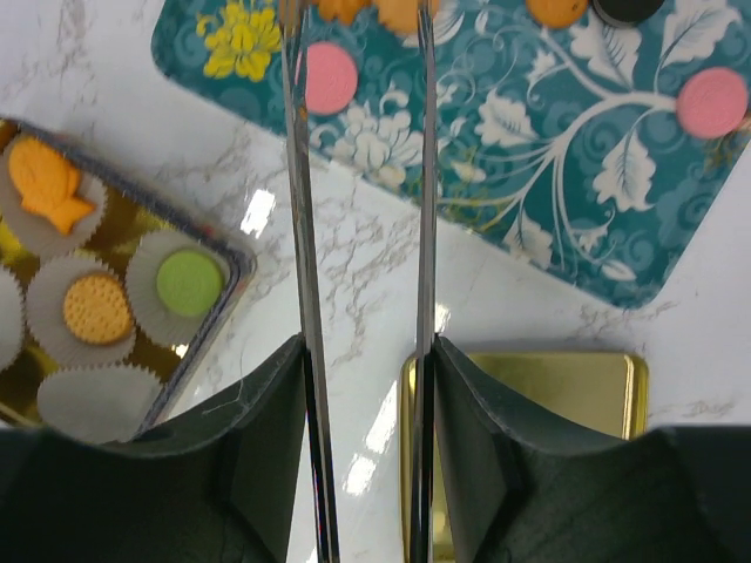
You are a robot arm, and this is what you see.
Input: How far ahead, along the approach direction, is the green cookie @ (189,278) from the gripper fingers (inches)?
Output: approx. 4.9 inches
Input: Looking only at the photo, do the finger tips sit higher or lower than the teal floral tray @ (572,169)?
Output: lower
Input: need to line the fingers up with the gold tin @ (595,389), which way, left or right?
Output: right
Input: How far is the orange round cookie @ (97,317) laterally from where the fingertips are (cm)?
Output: left: 18.3 centimeters
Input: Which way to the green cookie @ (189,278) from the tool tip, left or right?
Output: left
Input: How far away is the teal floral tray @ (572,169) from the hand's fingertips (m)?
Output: approx. 0.234 meters
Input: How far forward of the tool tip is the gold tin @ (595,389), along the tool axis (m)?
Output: approx. 0.075 meters
